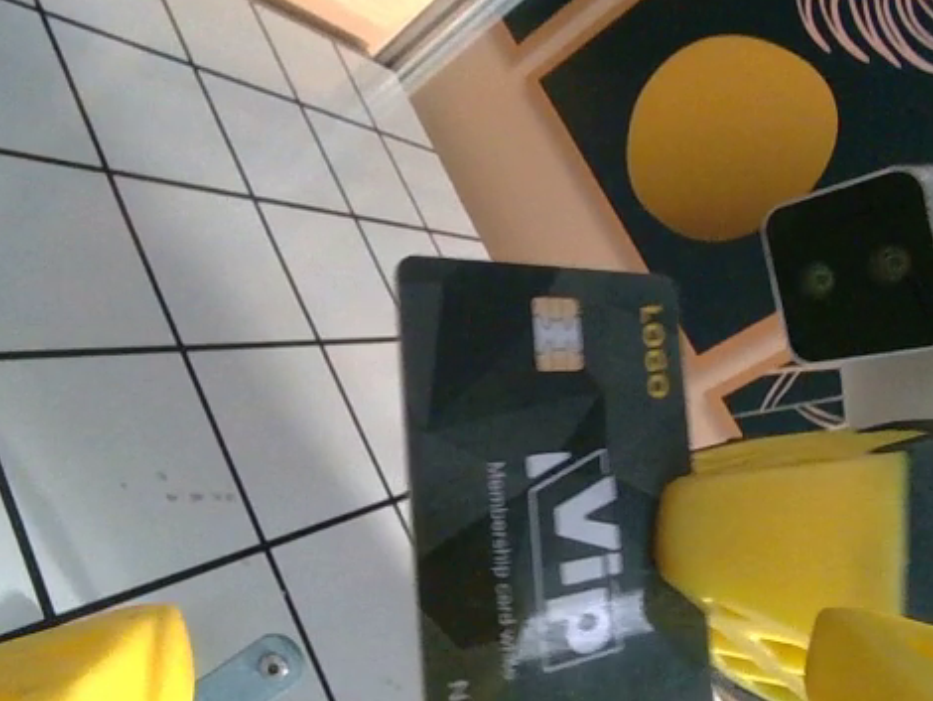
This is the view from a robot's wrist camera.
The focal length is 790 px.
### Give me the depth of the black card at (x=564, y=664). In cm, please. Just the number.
11

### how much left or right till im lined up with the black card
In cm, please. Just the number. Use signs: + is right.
+1

